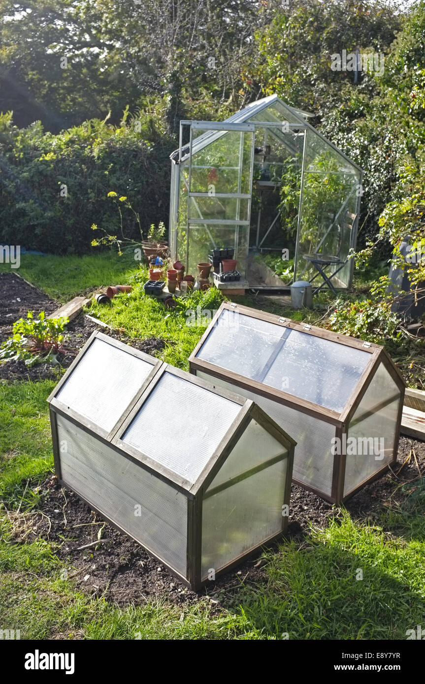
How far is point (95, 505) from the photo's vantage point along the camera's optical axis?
4.12m

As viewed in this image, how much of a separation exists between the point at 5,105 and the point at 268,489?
64.5 ft

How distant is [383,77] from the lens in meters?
10.0

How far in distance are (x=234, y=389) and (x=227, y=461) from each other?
1.61m

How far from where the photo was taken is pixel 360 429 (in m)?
4.17

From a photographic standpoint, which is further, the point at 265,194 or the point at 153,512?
the point at 265,194

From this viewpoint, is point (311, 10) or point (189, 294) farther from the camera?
point (311, 10)

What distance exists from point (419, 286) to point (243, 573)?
4.50 m

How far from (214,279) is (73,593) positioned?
5.87 meters

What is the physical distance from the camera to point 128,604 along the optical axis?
330 centimetres

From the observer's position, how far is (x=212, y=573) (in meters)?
3.43

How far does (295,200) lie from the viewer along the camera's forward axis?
31.3 ft

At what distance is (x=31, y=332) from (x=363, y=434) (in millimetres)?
4097

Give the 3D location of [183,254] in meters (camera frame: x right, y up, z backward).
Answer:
(-0.45, 1.39, -9.16)

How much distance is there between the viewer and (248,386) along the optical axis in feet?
15.2

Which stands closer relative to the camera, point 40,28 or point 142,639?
point 142,639

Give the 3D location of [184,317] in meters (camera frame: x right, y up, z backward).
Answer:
(-0.38, 0.33, -7.87)

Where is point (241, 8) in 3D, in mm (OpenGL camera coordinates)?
(942, 10831, -18656)

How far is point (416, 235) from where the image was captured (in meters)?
6.70

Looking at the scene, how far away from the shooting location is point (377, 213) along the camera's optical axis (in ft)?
32.4

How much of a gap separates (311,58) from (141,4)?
25.7 ft
